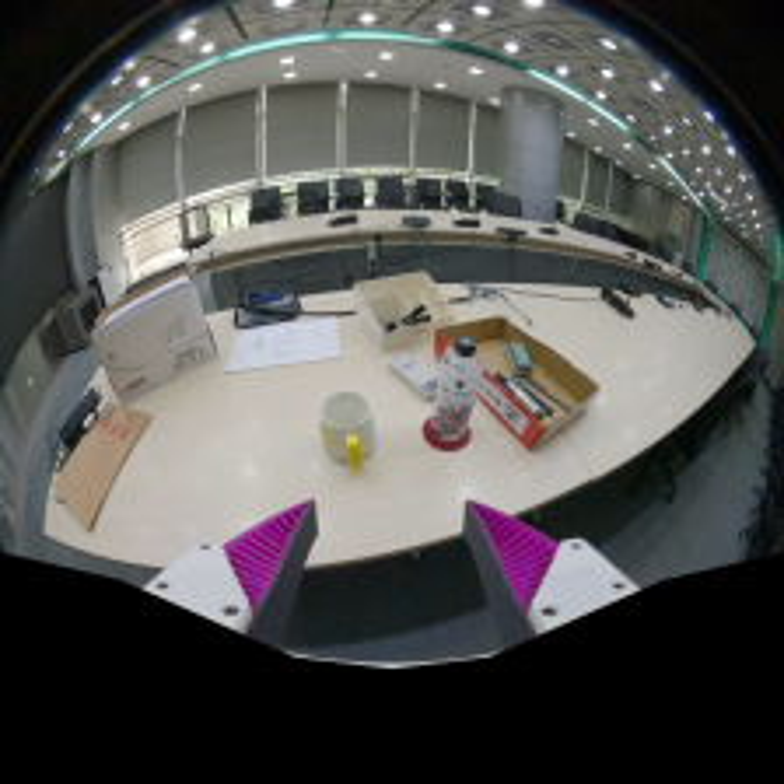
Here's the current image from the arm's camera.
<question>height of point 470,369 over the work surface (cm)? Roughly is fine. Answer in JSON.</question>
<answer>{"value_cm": 16}</answer>
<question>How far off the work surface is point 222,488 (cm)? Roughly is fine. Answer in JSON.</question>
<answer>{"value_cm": 0}</answer>
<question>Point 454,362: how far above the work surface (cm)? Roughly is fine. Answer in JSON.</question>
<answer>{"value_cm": 17}</answer>
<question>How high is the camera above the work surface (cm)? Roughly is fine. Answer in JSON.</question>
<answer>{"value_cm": 43}</answer>
